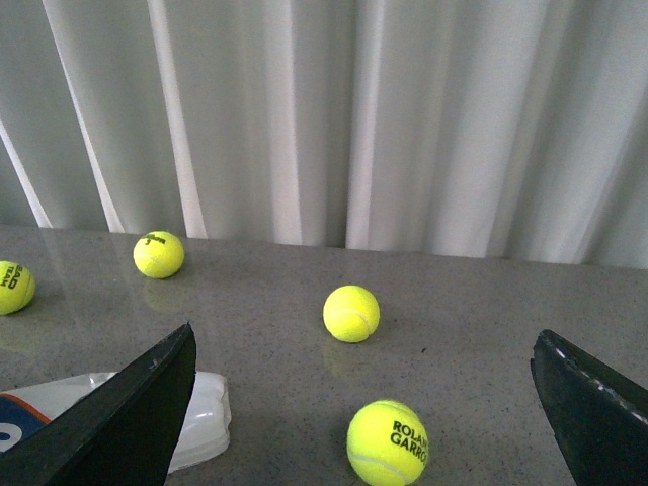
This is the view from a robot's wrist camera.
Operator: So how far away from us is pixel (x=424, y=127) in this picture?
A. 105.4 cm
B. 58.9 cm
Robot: B
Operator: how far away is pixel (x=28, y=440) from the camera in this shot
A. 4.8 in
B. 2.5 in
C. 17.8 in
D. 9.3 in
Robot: B
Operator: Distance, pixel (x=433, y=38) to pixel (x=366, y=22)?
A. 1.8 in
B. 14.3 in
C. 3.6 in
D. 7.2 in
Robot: C
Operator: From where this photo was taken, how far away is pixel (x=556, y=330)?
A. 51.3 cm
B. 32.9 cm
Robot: A
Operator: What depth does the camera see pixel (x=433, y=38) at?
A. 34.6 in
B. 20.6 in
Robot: B
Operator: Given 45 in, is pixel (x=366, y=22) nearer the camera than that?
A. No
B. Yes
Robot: B
